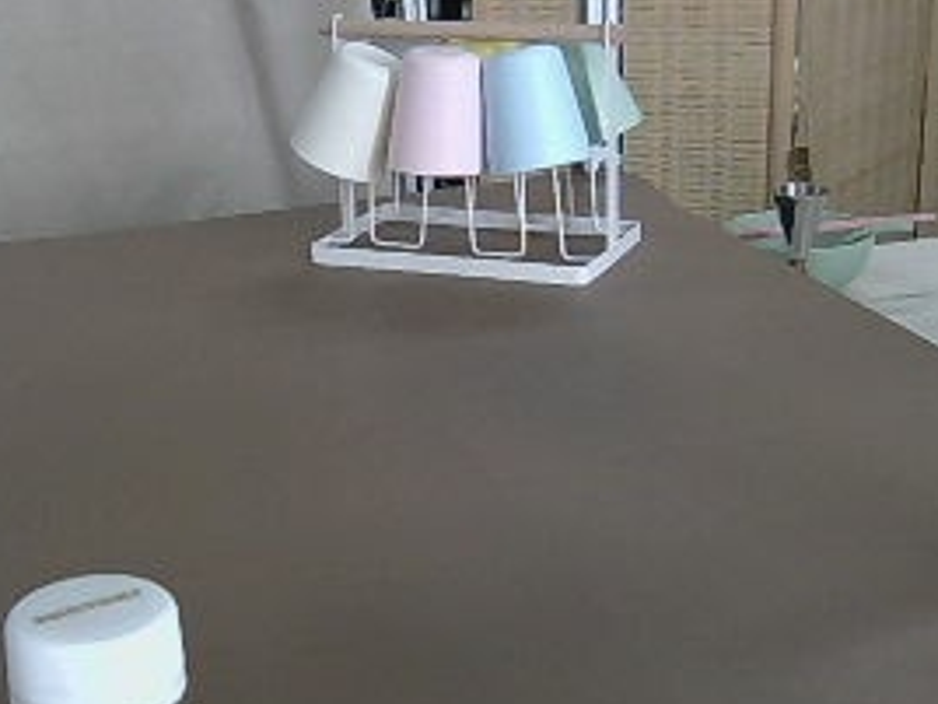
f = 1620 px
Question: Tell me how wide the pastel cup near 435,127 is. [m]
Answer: about 0.063 m

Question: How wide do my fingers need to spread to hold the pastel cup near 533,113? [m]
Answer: about 0.064 m

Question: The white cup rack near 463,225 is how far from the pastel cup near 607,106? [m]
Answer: about 0.169 m

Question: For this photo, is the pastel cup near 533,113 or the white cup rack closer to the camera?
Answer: the pastel cup

